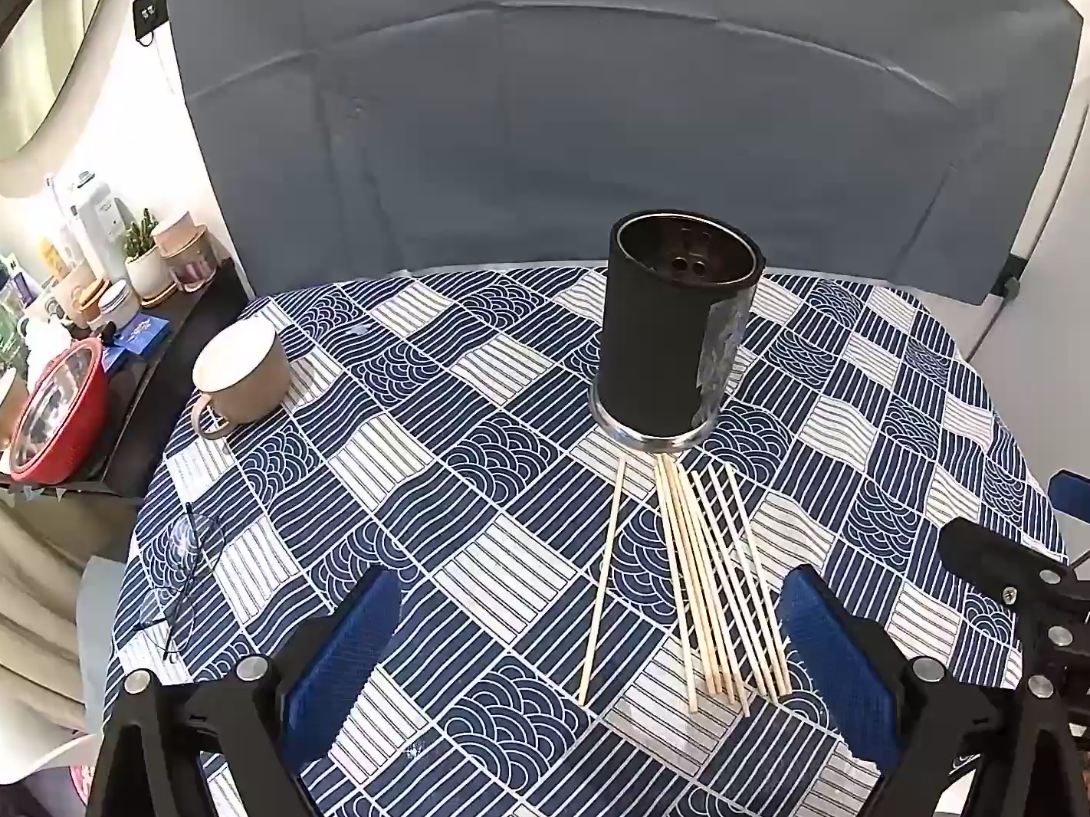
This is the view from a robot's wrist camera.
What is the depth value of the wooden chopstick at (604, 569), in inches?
12.6 in.
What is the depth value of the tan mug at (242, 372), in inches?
13.3 in.
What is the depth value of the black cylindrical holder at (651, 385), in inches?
13.3 in.
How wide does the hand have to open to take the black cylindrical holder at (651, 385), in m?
0.097 m.
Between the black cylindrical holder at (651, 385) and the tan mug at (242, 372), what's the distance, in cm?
35.5 cm.
